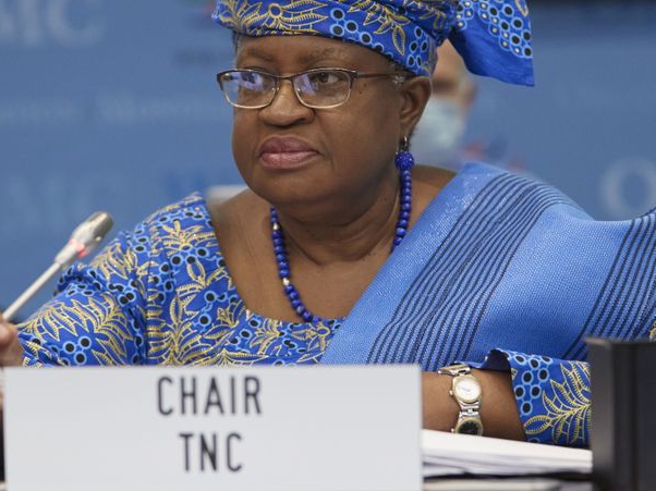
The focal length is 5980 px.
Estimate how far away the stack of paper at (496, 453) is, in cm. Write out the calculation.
Edges: (421, 454), (592, 454)
Real size ≈ 15.1 cm
Size in pixels = 592 - 421 = 171 px
Distance = focal length * real size / size in pixels = 5980 * 15.1 / 171 = 528.1 cm
